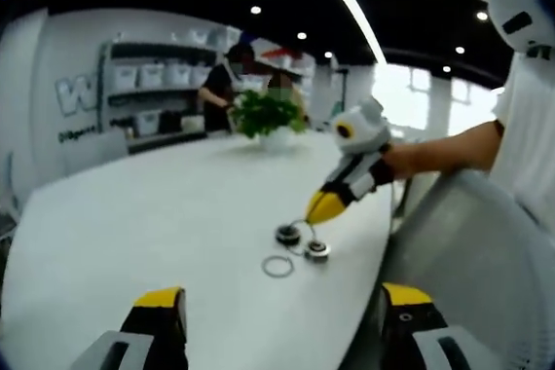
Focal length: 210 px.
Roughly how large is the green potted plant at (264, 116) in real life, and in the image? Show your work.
True size: about 28.3 cm
Endpoints: (239, 100), (290, 132)
Apparent size = sqrt((290 - 239)^2 + (132 - 100)^2) = 60 px
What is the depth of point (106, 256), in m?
0.258
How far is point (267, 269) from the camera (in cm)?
28.6
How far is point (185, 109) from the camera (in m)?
2.663
